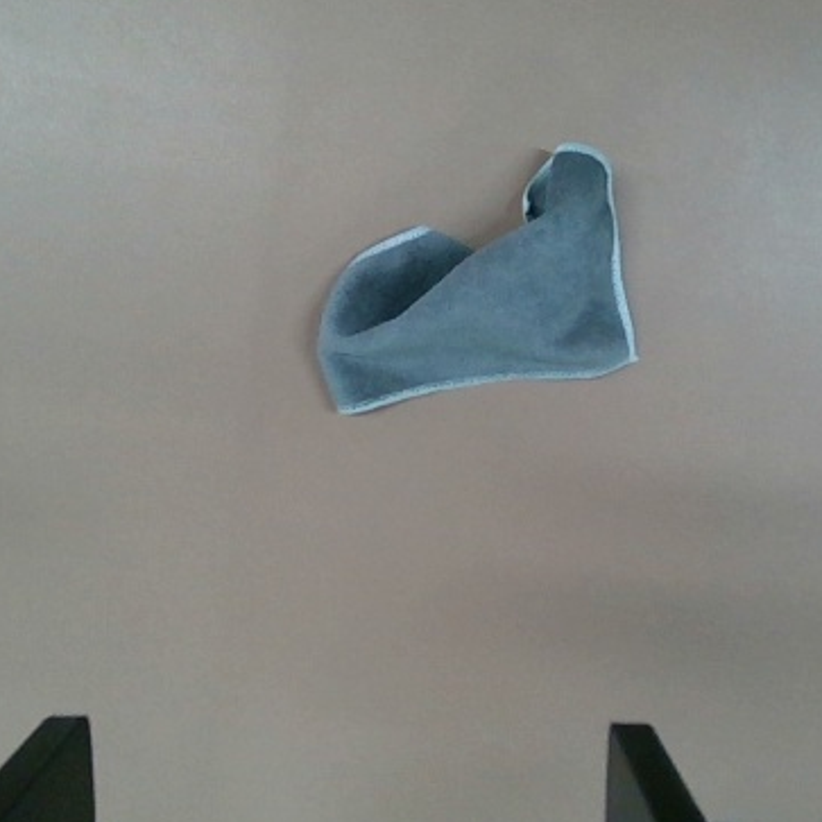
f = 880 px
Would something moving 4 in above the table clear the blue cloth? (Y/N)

Y

